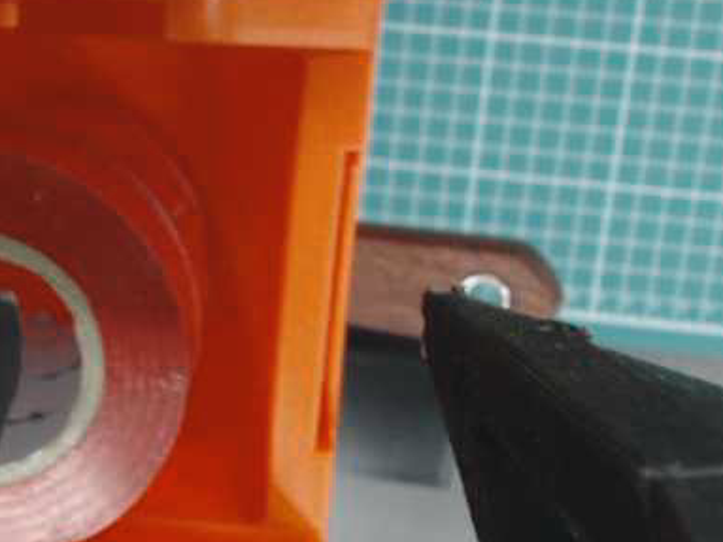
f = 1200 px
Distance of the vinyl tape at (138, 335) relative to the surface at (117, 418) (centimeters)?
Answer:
1.3
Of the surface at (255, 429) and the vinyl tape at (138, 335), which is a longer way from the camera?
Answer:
surface at (255, 429)
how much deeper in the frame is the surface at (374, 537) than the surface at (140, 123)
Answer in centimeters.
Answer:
25.8
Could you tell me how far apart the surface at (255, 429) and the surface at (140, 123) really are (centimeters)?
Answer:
6.0
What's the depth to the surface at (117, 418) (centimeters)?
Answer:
16.5
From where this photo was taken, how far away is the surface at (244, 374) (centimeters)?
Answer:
22.2
